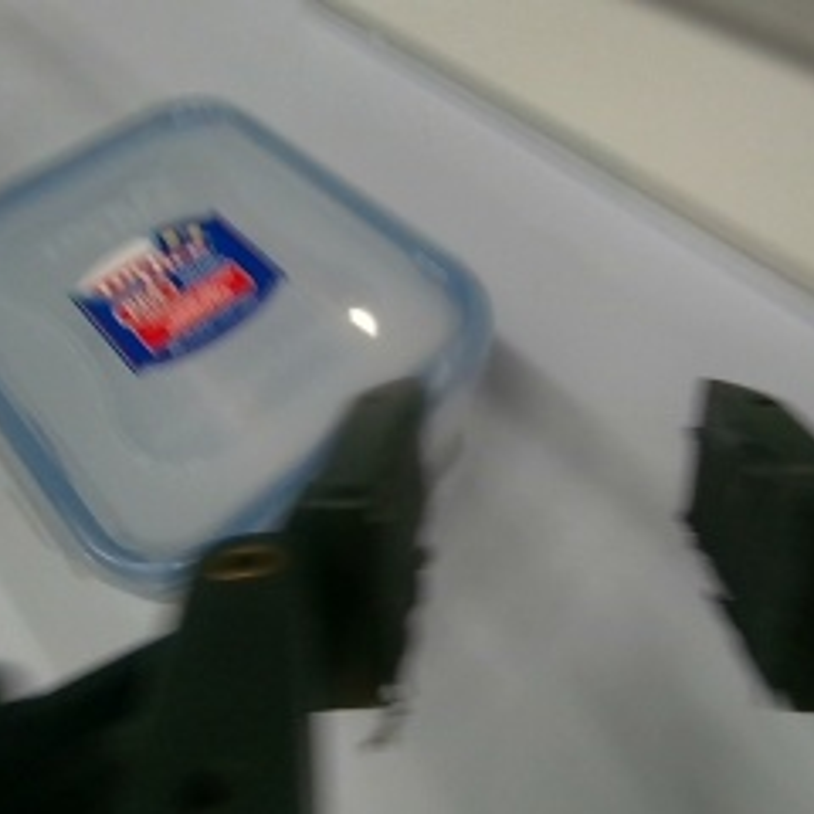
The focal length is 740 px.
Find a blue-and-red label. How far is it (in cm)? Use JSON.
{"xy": [174, 289], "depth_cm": 15.4}
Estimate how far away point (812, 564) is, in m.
0.074
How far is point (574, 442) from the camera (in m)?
0.189
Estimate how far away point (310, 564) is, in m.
0.073
